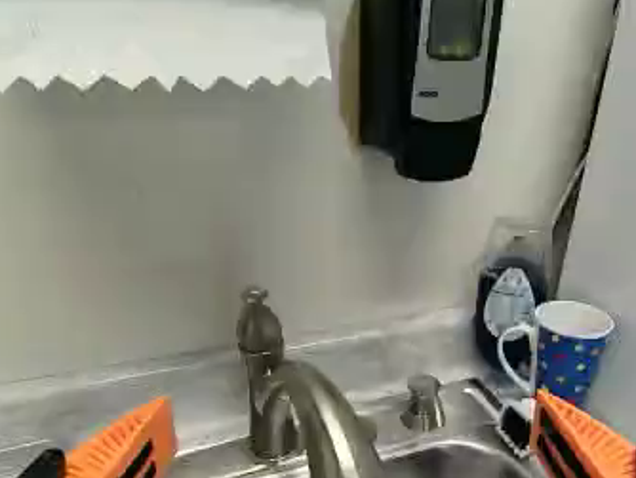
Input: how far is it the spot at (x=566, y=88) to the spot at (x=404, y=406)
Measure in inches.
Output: 18.0 inches
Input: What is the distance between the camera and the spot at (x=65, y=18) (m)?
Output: 0.276 metres
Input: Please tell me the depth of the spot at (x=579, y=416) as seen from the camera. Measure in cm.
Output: 14.0 centimetres
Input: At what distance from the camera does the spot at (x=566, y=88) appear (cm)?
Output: 57.8 centimetres
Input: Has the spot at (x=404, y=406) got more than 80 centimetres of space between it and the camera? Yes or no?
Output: No
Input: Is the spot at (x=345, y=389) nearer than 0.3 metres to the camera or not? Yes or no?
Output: No
